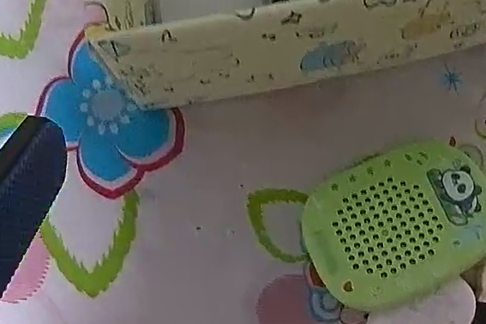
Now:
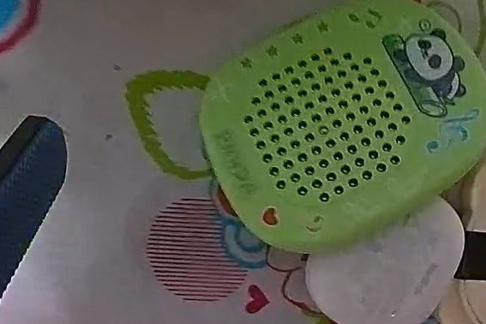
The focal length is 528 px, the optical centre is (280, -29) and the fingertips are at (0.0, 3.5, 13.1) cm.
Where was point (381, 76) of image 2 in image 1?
[425, 197]
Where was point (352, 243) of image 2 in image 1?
[400, 305]
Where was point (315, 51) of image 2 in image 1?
[381, 179]
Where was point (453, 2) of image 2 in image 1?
[478, 144]
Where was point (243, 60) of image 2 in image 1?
[332, 184]
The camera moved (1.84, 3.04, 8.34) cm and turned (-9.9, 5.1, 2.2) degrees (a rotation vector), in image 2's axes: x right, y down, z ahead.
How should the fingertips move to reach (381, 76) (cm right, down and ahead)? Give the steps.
In image 1: (425, 197)
Lens distortion: too large to triangulate
Depth ≈ 16.4 cm
Right of the camera ≈ 3.2 cm
Down from the camera ≈ 3.4 cm
From the fingertips = (right, down, depth) − fingertips = (3.2, 3.4, 16.4) − (0.0, 3.5, 13.1) = (3.2, -0.1, 3.3) cm
Is that point where the fingertips would close? no
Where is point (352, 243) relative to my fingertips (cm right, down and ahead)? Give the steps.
In image 1: (400, 305)
Lens distortion: too large to triangulate
Depth ≈ 13.9 cm
Right of the camera ≈ 2.1 cm
Down from the camera ≈ 8.0 cm
From the fingertips = (right, down, depth) − fingertips = (2.1, 8.0, 13.9) − (0.0, 3.5, 13.1) = (2.1, 4.5, 0.8) cm
Is that point where the fingertips would close? no
